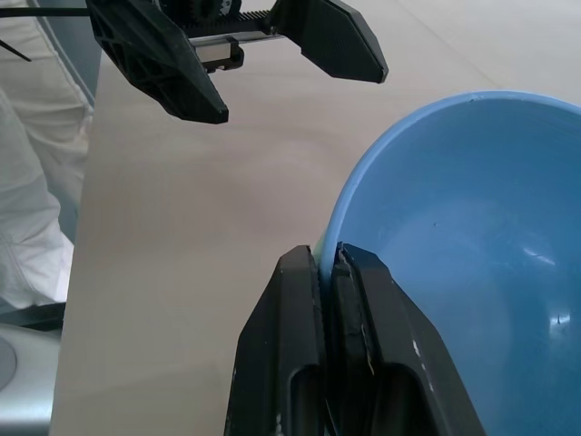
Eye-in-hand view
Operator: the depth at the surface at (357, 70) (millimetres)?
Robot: 172
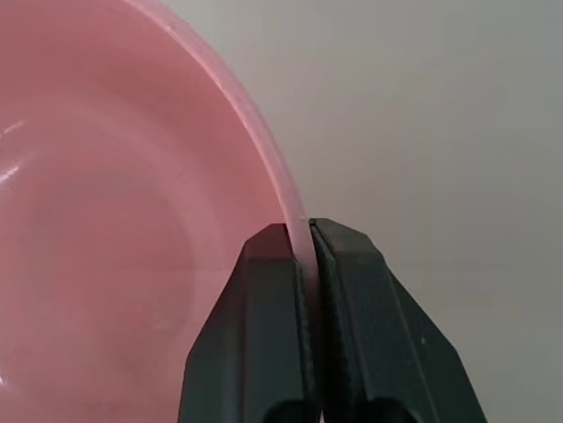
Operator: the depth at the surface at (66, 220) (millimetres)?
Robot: 135
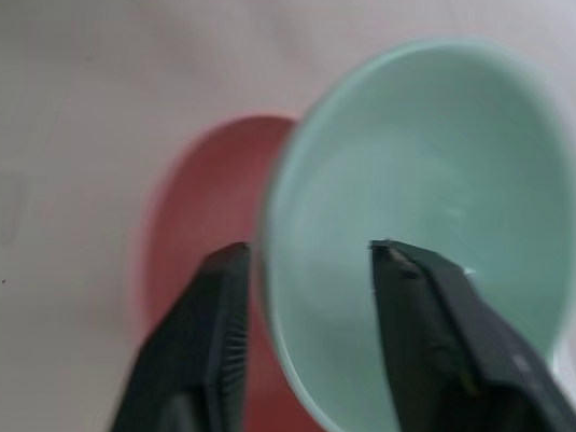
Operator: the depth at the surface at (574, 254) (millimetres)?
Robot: 153
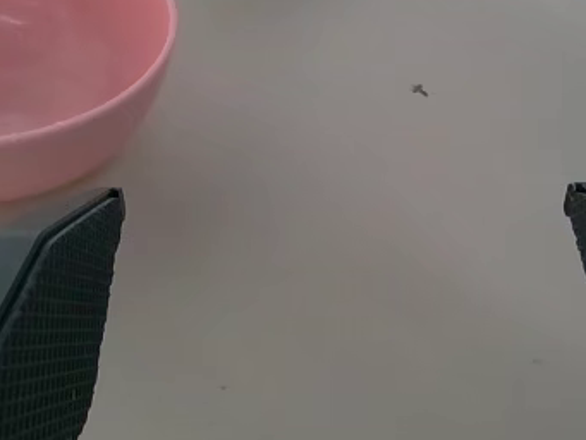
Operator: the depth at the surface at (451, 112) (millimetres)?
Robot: 317
